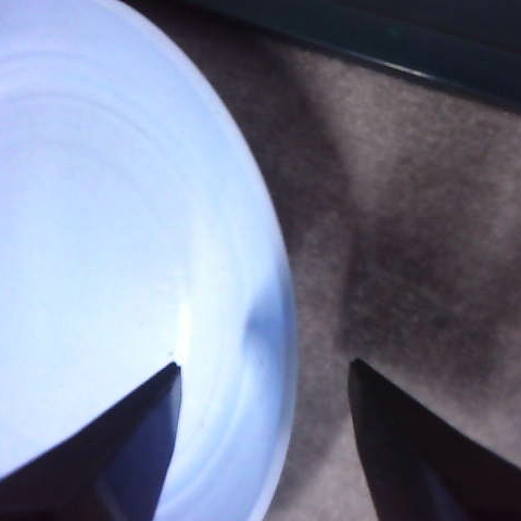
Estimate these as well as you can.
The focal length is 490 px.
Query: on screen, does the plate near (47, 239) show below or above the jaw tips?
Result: above
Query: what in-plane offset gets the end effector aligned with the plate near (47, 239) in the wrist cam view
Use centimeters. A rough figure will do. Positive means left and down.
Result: [+7, -2]
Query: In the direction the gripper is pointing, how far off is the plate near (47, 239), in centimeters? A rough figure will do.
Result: 5
